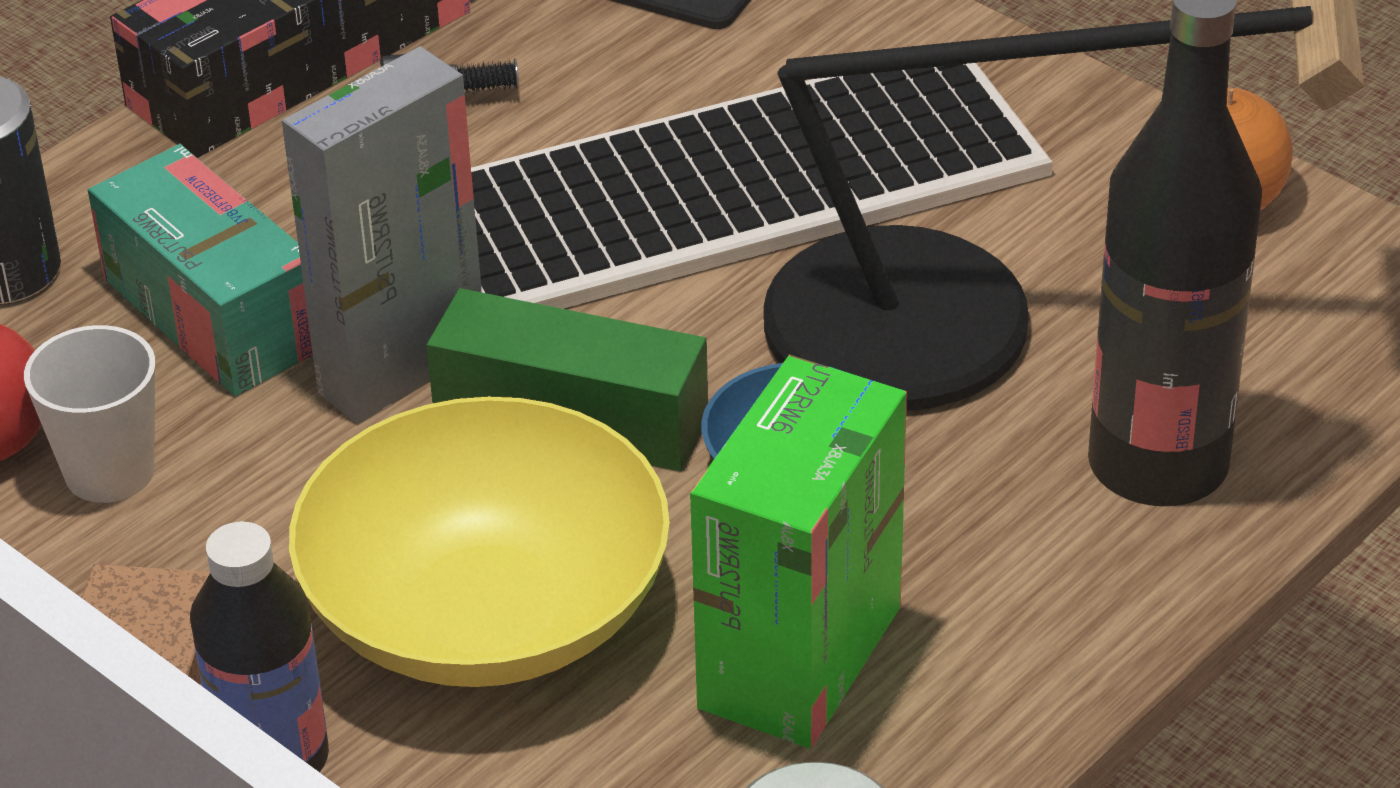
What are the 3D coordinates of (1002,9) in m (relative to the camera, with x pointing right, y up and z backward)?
(0.285, 0.362, -3.113)

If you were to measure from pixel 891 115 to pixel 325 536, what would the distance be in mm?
479

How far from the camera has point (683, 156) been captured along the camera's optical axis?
195.5 cm

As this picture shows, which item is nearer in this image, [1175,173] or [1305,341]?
[1175,173]

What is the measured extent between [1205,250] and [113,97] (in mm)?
1627

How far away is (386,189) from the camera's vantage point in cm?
173.1

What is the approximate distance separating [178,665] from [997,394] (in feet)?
1.564

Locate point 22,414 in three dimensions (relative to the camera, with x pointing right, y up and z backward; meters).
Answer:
(-0.361, -0.011, -1.760)

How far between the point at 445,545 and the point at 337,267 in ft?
0.514

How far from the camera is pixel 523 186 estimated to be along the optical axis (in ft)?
6.352

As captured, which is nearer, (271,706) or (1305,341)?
(271,706)

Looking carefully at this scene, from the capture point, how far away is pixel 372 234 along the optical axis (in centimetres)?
174.1

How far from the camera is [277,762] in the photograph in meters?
1.172

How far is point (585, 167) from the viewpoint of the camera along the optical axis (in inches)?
76.69

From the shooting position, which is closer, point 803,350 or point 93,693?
point 93,693

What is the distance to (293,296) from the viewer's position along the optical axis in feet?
5.967

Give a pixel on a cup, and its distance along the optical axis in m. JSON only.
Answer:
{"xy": [97, 409], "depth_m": 1.714}

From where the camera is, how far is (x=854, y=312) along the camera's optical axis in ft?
6.053
